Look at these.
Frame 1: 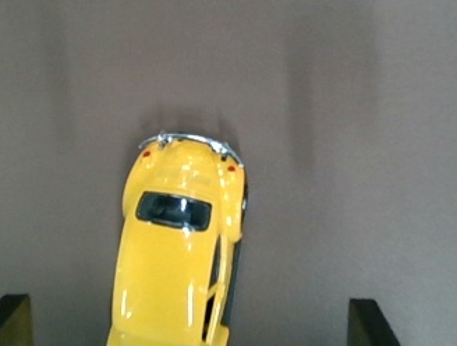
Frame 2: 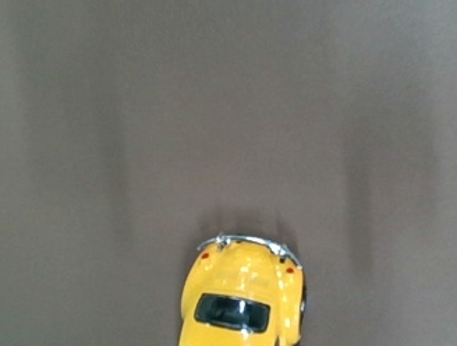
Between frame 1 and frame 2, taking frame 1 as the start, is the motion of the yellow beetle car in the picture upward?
No
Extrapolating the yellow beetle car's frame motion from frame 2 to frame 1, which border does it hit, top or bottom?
Top
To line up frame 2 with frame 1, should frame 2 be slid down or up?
Up
